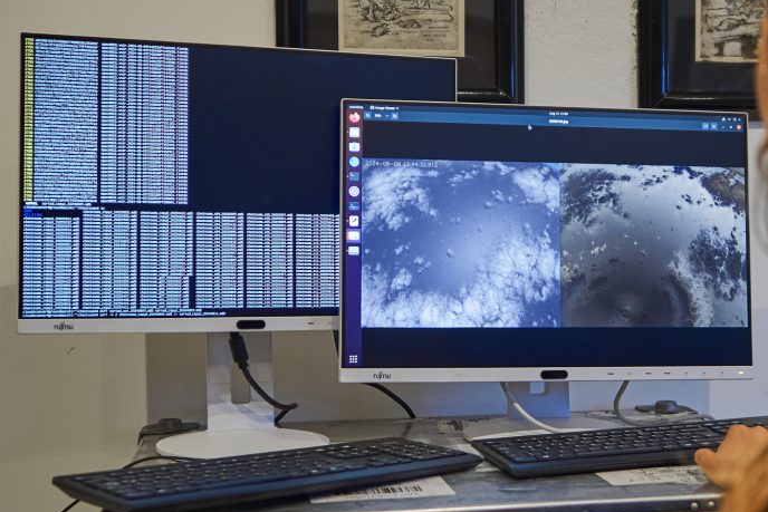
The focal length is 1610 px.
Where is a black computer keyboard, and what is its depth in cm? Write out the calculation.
Location: (260, 475)
Opposite edges: (61, 490), (473, 455)
Size in the image = sqrt((473 - 61)^2 + (490 - 455)^2) = 413 px
True size: about 42.4 cm
Distance = focal length * true size / size in the image = 1610 * 42.4 / 413 = 165.3 cm
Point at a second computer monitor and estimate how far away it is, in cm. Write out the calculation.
Location: (186, 182)
Opposite edges: (21, 230), (454, 96)
Size in the image = sqrt((454 - 21)^2 + (230 - 96)^2) = 453 px
True size: about 53.5 cm
Distance = focal length * true size / size in the image = 1610 * 53.5 / 453 = 190.1 cm
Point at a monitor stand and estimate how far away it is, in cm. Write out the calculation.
Location: (236, 412)
Opposite edges: (227, 455), (258, 331)
Size in the image = sqrt((258 - 227)^2 + (455 - 331)^2) = 128 px
True size: about 15.7 cm
Distance = focal length * true size / size in the image = 1610 * 15.7 / 128 = 197.5 cm
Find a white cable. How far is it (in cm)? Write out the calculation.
Location: (527, 415)
Opposite edges: (501, 389), (568, 432)
Size in the image = sqrt((568 - 501)^2 + (432 - 389)^2) = 80 px
True size: about 10.1 cm
Distance = focal length * true size / size in the image = 1610 * 10.1 / 80 = 203.3 cm
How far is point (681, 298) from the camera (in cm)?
198.4
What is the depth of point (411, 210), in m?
1.924
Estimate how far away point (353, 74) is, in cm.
198.2
